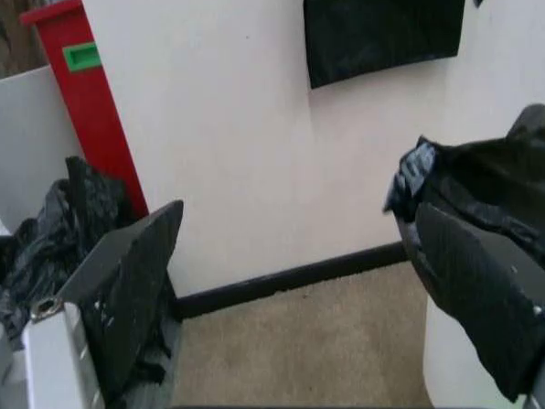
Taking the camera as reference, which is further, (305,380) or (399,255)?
(399,255)

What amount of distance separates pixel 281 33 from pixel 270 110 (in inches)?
4.49

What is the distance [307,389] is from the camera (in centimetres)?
62.6

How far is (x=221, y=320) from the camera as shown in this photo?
0.79m

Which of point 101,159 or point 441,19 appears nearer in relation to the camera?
point 441,19

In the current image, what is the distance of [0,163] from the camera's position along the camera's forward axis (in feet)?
2.43

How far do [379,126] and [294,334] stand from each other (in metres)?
0.42

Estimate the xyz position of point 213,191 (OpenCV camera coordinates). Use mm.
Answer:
(-134, -21, 679)

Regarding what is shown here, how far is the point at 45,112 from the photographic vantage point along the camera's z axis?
729mm

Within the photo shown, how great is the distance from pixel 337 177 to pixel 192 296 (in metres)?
0.45

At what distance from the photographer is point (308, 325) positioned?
735mm

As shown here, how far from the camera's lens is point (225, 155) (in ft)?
2.13

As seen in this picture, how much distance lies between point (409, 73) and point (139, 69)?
1.810 ft

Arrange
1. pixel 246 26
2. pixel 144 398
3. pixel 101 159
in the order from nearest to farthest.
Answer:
pixel 246 26
pixel 144 398
pixel 101 159

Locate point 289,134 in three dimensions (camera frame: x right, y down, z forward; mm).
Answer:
(39, -115, 651)

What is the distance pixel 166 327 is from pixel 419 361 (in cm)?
59.7

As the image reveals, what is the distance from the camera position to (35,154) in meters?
0.75

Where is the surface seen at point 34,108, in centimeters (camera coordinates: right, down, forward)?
(-57.7, -17.5, 71.6)

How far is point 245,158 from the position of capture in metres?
0.66

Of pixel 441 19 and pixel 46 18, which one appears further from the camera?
pixel 46 18

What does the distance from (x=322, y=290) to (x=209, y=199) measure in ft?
1.17

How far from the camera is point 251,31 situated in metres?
0.56

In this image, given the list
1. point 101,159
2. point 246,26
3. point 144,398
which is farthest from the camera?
point 101,159
